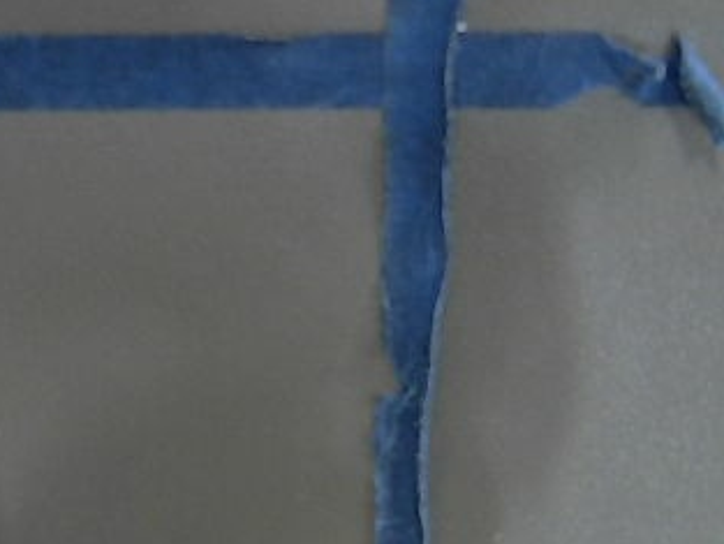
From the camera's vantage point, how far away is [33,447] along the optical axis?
15.9cm

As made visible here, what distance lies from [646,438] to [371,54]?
71 millimetres

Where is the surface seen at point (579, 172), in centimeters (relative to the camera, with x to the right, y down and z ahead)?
(3.0, -1.4, 15.2)

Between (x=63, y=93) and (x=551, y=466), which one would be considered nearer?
(x=63, y=93)

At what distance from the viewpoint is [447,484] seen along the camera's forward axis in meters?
0.165

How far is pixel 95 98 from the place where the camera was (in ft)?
0.474

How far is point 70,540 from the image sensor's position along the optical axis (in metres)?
0.165

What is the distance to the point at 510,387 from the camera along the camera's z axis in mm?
161

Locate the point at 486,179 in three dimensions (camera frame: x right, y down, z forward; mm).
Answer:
(17, -13, 151)

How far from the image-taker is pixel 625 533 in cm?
16.9

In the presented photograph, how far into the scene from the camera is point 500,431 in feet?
0.534

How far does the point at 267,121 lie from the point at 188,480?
0.185 feet

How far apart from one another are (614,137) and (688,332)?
31 millimetres

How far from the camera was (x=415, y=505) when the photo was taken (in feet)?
0.544

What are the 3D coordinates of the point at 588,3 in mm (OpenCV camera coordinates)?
(29, -35, 145)

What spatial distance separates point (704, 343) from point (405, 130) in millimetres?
54

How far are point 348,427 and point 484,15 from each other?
2.44 inches

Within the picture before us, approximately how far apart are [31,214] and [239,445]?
0.046 meters

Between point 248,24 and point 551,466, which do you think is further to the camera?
point 551,466

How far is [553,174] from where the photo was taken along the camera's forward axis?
0.152m
